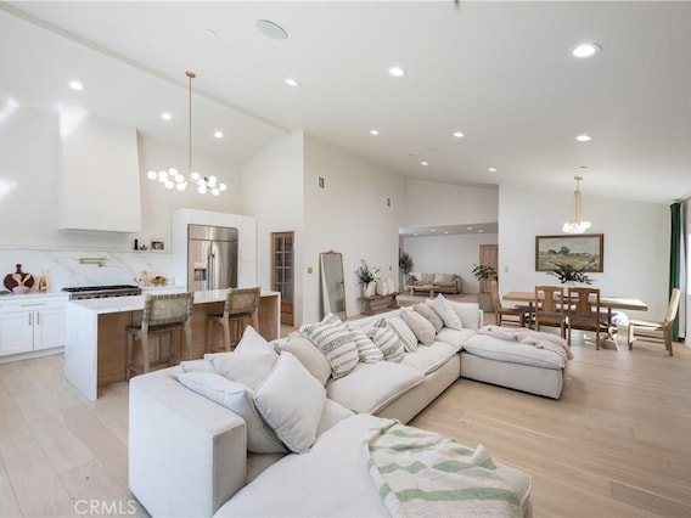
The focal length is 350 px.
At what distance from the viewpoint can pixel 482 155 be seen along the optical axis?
5.39m

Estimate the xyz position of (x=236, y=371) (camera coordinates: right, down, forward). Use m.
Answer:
(-0.59, 0.62, 1.93)

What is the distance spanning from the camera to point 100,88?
15.9 feet

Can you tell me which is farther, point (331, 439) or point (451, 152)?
point (451, 152)

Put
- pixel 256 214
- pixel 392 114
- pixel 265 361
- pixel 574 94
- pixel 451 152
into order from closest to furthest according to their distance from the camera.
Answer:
pixel 265 361 → pixel 574 94 → pixel 392 114 → pixel 451 152 → pixel 256 214

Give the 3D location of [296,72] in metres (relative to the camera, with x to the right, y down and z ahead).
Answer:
(-0.55, -2.13, 3.98)

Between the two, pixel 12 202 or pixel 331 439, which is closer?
pixel 331 439

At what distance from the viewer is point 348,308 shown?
757 cm

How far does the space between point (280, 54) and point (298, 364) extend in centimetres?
315

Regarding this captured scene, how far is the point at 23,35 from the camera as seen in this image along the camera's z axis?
388cm

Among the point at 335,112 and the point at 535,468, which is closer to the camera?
the point at 535,468

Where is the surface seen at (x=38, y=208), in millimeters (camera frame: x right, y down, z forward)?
(-4453, -736, 5241)

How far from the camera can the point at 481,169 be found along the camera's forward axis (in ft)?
21.2

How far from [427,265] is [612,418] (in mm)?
10952

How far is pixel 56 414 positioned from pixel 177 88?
165 inches

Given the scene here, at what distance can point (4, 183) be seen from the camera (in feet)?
16.2

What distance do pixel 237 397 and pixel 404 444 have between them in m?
0.81

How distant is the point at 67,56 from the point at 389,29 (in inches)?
155

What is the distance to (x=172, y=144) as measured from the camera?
6.60 m

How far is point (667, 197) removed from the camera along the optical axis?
5.73 m

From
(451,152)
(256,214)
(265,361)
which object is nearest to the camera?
(265,361)

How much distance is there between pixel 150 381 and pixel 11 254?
4.74 metres

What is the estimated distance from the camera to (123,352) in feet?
12.5
